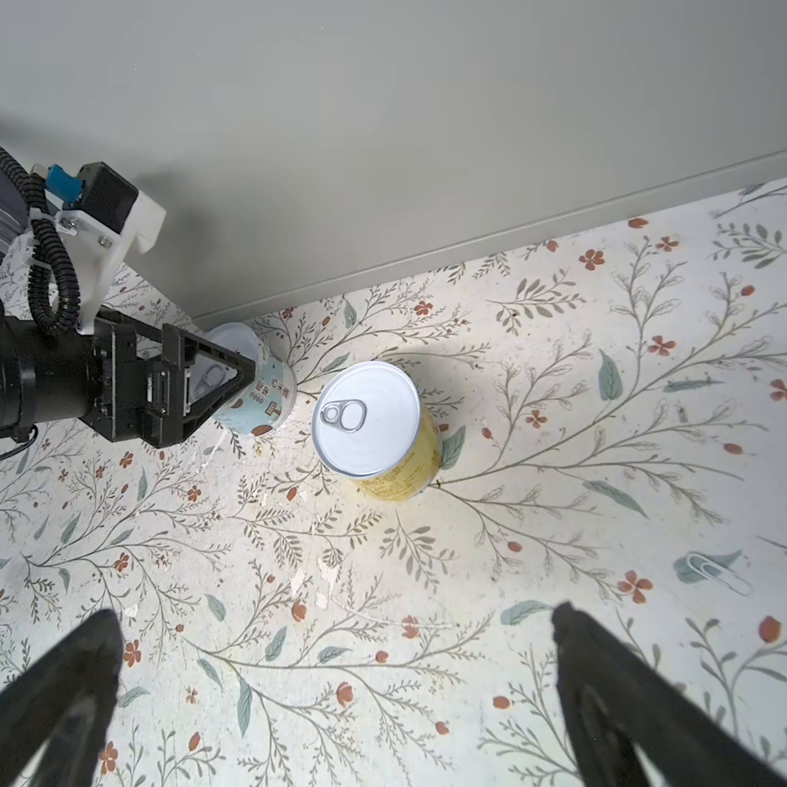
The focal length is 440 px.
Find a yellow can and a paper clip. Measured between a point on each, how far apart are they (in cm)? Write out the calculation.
Yellow can: pixel (374, 433), depth ≈ 27.7 cm
Paper clip: pixel (698, 561), depth ≈ 23.2 cm
Offset in the image plane ≈ 17.7 cm
Depth offset = 27.7 - 23.2 = 4.5 cm
Total distance = √(offset in the image plane² + depth offset²) = √(17.7² + 4.5²) = 18.3 cm
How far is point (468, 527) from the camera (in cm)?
28.7
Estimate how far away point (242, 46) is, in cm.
24.0
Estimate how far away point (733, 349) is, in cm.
26.5
